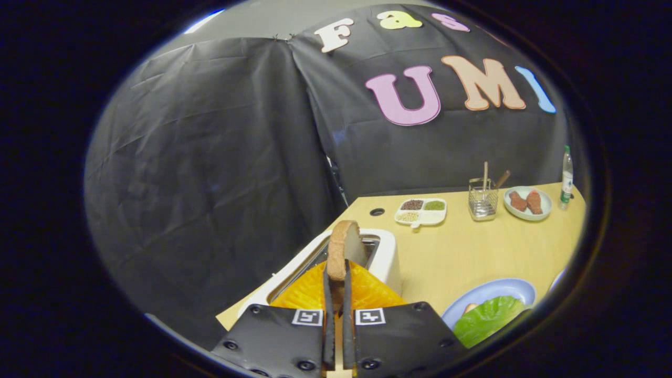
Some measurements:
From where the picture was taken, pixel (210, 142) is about 453 millimeters away.
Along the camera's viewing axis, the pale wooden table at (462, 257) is 285 millimeters out.
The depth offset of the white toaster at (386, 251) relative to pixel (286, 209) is -523 millimeters.
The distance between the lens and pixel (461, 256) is 289 millimeters.
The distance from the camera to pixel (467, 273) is 238 millimeters.
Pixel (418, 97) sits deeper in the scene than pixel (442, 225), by 156 millimeters.
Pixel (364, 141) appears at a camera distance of 791 millimeters.
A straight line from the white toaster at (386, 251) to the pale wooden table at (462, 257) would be 266 millimeters long.
